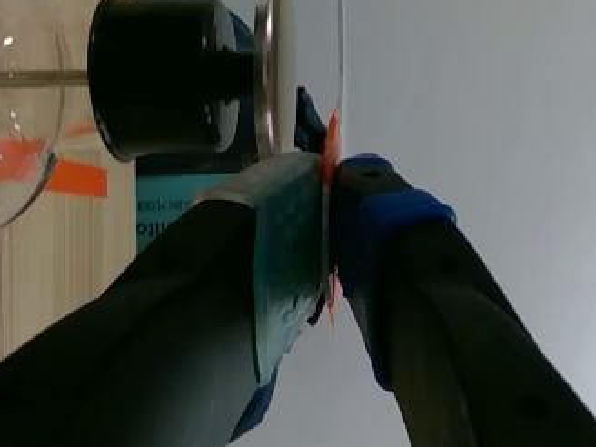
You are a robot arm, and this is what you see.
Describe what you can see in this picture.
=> Dark gripper fingers, one with blue bands around it, meet near a pale surface, with a wooden tabletop and several items along the left side.
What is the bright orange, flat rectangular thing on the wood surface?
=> It looks like a piece of orange tape.
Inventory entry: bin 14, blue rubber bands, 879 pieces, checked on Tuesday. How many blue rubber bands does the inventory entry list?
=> The entry lists 879 pieces.
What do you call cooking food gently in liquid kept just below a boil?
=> Simmering
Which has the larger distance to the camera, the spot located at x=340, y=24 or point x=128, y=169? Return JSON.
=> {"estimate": "spot located at x=340, y=24"}
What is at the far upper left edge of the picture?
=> Part of a clear, rounded container
